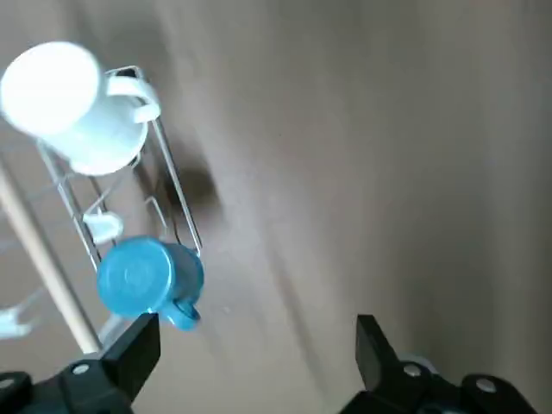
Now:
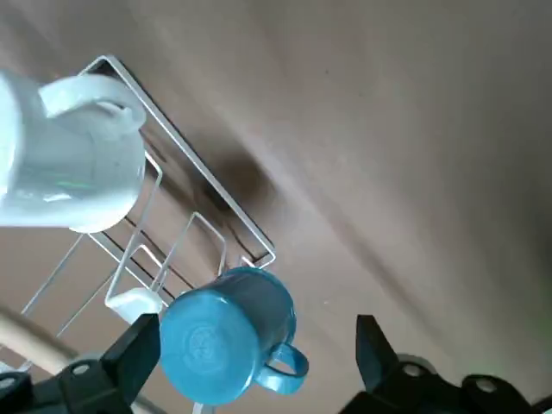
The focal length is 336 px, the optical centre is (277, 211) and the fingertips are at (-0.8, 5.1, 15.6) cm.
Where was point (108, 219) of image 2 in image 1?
[104, 167]
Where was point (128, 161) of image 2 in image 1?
[134, 138]
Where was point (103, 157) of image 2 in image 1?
[121, 128]
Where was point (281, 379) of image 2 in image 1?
[181, 317]
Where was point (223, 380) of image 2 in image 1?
[140, 301]
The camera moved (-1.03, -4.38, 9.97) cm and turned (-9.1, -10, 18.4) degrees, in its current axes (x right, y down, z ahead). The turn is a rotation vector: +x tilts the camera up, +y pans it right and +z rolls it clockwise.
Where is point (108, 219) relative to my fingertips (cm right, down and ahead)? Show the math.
Same point in image 1: (104, 167)
Lens distortion: small
Without the rotation = (104, 167) rotated by (9.1, 10, -18.4) degrees = (156, 163)
Shift in y = 163 - 219 = -56 px
Pixels from centre = 163 - 211 = -48 px
Depth = (focal length * move down - pixels from centre * move ahead) / shift = (336 * (-4.38) - (-48) * 9.97) / (-56) = (-1471.68 - (-478.56)) / (-56) = -993.12 / (-56) = 17.7 cm
Right of the camera = (x - centre x) * depth / focal length = (108 - 277) * 17.7 / 336 = -8.9 cm
Down from the camera = (y - centre y) * depth / focal length = (219 - 211) * 17.7 / 336 = 0.4 cm
From the fingertips = (right, down, depth) - fingertips = (-8.9, 0.4, 17.7) - (-0.8, 5.1, 15.6) = (-8.1, -4.7, 2.1) cm
Between the fingers? no
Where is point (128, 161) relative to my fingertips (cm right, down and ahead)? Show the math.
Same point in image 1: (134, 138)
Lens distortion: small
Without the rotation = (134, 138) rotated by (9.1, 10, -18.4) degrees = (171, 126)
Shift in x = 171 - 128 = 43 px
Pixels from centre = 171 - 277 = -106 px
Depth = (focal length * move right - pixels from centre * move ahead) / shift = (336 * (-1.03) - (-106) * 9.97) / 43 = (-346.08 - (-1056.82)) / 43 = 710.74 / 43 = 16.5 cm
Right of the camera = (x - centre x) * depth / focal length = (128 - 277) * 16.5 / 336 = -7.3 cm
Down from the camera = (y - centre y) * depth / focal length = (161 - 211) * 16.5 / 336 = -2.5 cm
From the fingertips = (right, down, depth) - fingertips = (-7.3, -2.5, 16.5) - (-0.8, 5.1, 15.6) = (-6.5, -7.6, 0.9) cm
Between the fingers? no
